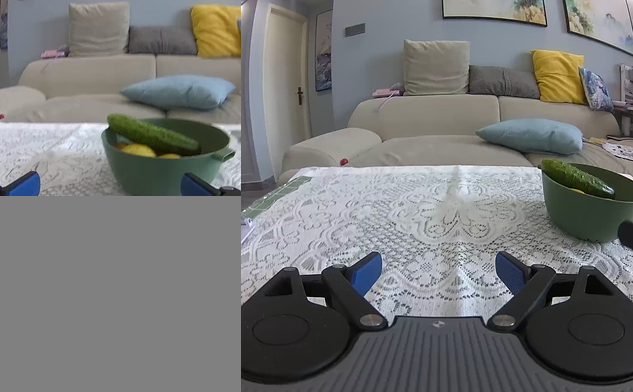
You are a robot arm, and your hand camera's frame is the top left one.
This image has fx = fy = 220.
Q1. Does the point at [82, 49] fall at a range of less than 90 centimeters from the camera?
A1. No.

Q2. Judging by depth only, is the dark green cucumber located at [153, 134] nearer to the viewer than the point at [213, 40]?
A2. Yes.

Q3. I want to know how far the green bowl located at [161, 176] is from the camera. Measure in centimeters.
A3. 24.6 centimeters.

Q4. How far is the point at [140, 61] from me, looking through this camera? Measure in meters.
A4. 1.464 meters.

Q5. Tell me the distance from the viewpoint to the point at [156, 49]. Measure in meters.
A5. 1.479 meters.

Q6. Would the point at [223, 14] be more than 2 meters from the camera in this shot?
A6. No.

